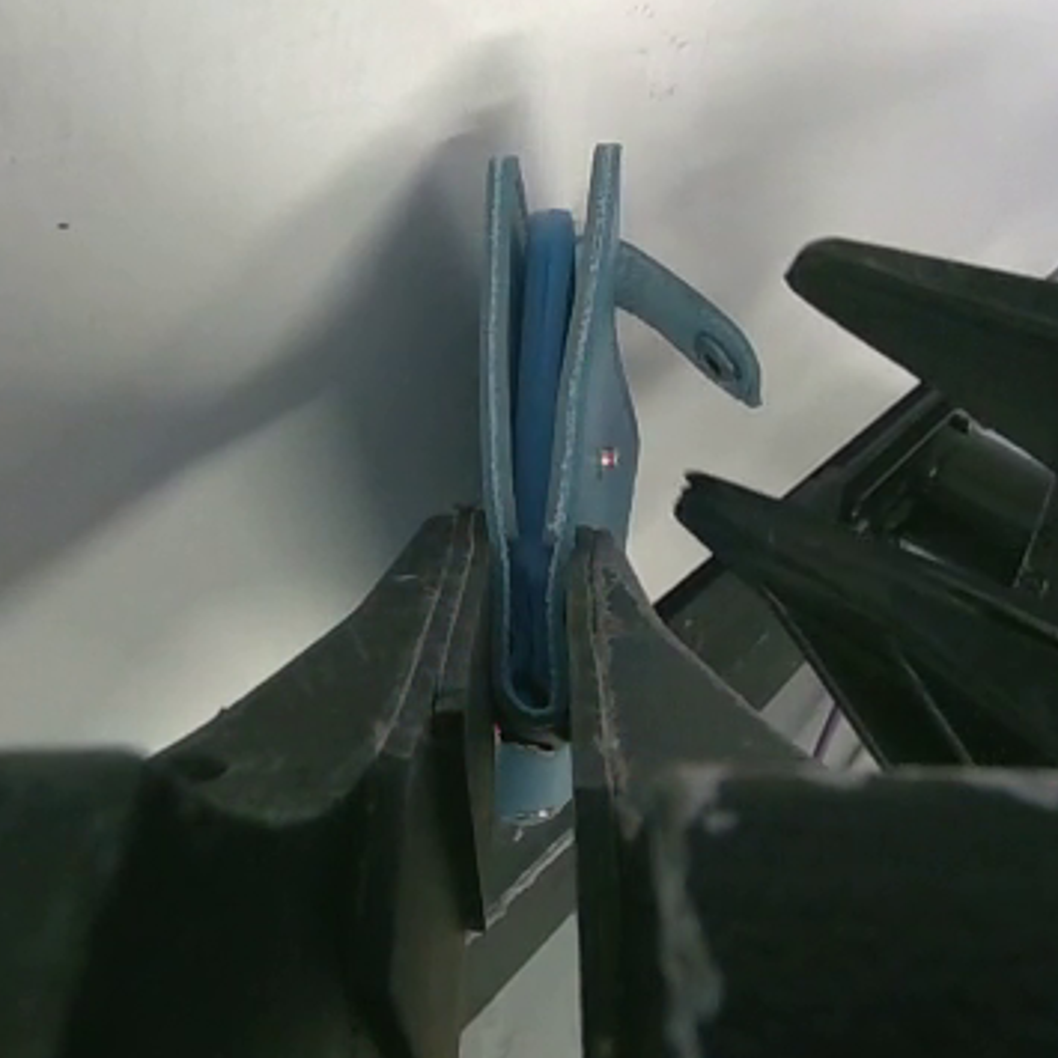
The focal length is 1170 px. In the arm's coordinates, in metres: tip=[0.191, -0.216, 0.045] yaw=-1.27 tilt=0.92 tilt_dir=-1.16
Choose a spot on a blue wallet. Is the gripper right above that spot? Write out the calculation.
Blue wallet: pixel (555, 400)
Spot straight below the gripper: (320, 396)
Offset right in the image ≈ 0.007 m
Offset up in the image ≈ 0.018 m
Image right, in the arm's axes = (cos(yaw), sin(yaw)) = (cos(-1.27), sin(-1.27)) = (0.296, -0.955)
Image up, in the arm's axes = (-sin(yaw), cos(yaw)) = (0.955, 0.296)
Move = offset right × image right + offset up × image up = 0.007 × (0.296, -0.955) + 0.018 × (0.955, 0.296) = (0.019, -0.001) m
Target = tip + move = (0.191, -0.216) + (0.019, -0.001) = (0.210, -0.217) m
Length of the move = √(0.019² + (-0.001)²) = 0.019 m
Lined up (within 0.02 m)? 0.019 < 0.02, so yes
